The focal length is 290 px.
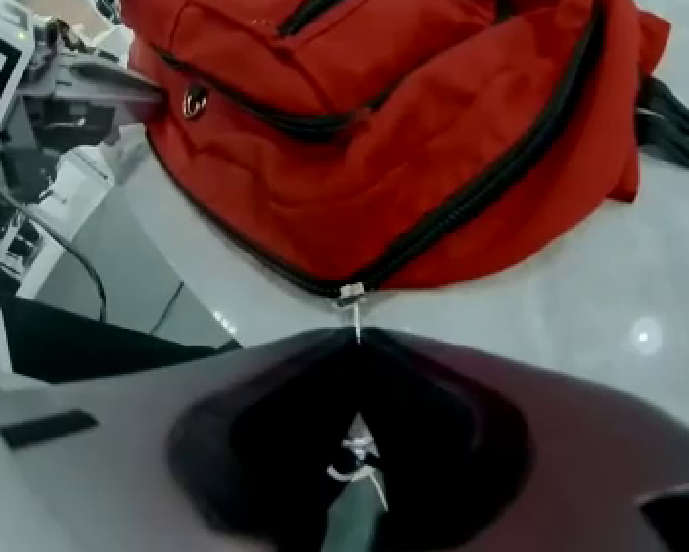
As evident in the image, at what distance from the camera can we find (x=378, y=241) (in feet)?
0.429

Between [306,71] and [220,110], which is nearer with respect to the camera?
[306,71]

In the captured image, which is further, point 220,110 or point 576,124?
point 220,110

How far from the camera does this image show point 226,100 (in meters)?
0.174

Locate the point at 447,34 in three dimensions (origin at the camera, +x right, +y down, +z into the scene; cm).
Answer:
(6.0, -13.4, 12.5)

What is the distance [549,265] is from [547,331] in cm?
2.8

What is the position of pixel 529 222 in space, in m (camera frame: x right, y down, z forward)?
(0.078, -0.019, 0.111)

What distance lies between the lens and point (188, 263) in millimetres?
173

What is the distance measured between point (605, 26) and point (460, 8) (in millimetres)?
91

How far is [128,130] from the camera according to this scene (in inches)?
10.05

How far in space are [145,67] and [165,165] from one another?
0.440ft

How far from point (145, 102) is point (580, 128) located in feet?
1.049

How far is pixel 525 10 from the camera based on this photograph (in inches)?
4.92

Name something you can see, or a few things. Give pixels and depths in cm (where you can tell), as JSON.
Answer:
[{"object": "small metal slider", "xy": [349, 296]}, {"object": "curved black zipper track", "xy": [504, 167], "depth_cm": 10.5}]

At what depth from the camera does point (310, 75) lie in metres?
0.125

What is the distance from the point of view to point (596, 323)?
0.325 ft

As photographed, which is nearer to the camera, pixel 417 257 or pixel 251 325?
pixel 417 257

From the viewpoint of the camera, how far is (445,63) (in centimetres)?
10.9
